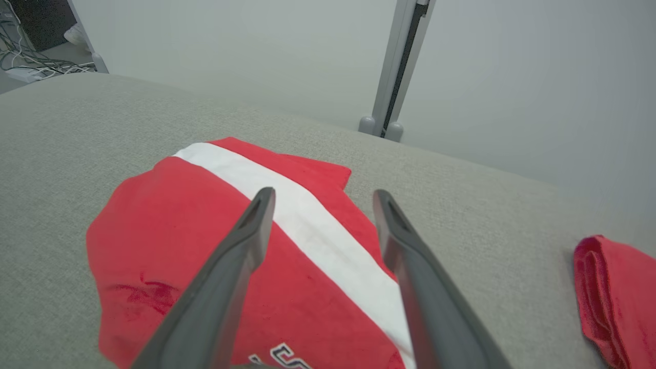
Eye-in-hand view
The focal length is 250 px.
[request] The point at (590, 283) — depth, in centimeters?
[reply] 18.4 centimeters
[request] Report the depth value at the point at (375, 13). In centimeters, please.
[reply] 47.8 centimeters
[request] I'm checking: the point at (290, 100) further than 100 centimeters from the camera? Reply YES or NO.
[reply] NO
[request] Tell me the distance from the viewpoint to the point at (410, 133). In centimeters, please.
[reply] 61.4 centimeters
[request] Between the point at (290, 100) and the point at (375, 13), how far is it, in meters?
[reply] 0.288 meters
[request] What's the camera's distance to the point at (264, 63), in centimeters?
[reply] 62.7 centimeters
